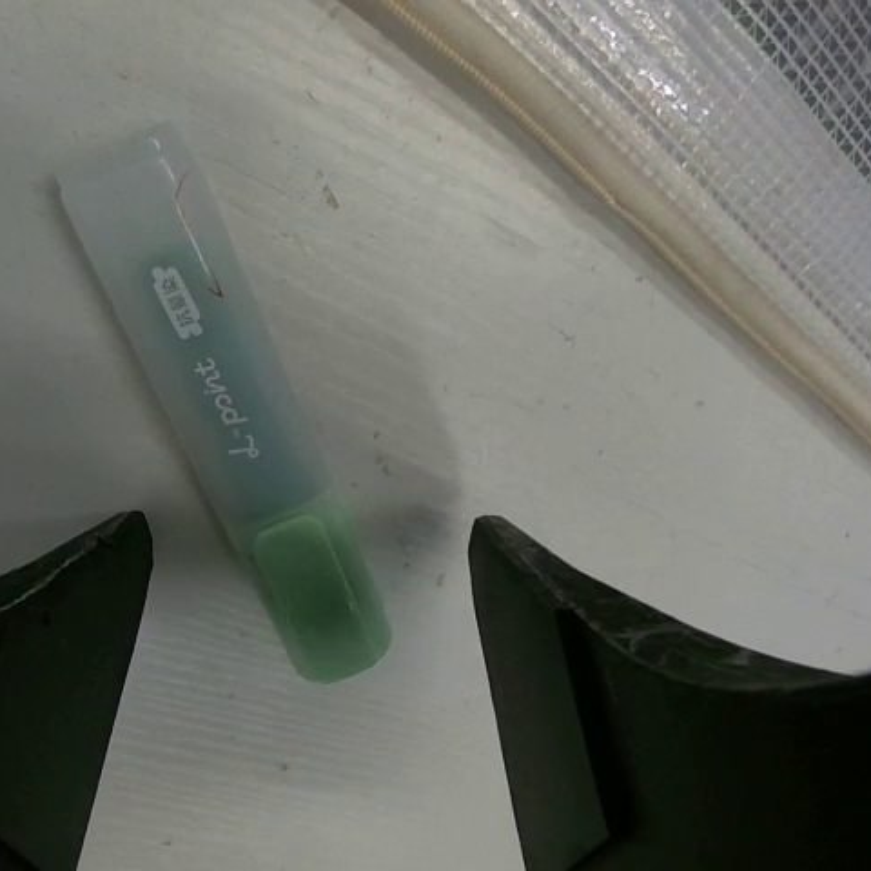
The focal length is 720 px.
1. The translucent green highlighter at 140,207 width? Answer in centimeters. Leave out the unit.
2.3
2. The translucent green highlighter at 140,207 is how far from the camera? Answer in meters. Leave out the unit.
0.127
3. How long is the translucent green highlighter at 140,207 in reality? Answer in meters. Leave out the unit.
0.115
